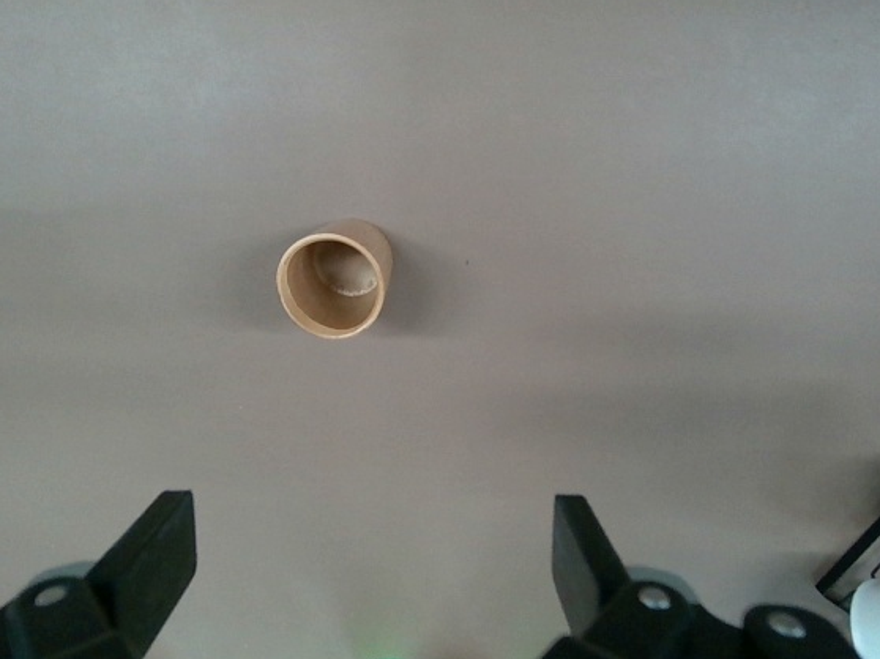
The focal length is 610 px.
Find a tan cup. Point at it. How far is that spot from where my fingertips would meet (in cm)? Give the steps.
Where the fingertips would meet: pixel (380, 508), depth ≈ 16.4 cm
Tan cup: pixel (333, 275), depth ≈ 56.5 cm
Ahead = object depth − fingertip depth = 56.5 − 16.4 = 40.1 cm
Right of the fingertips ≈ -7.0 cm
Down from the fingertips ≈ -7.0 cm
Total distance = √(ahead² + right² + down²) = √(40.1² + (-7.0)² + (-7.0)²) = 41.3 cm
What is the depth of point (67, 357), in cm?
60.4
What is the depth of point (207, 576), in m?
0.655
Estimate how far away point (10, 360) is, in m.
0.606
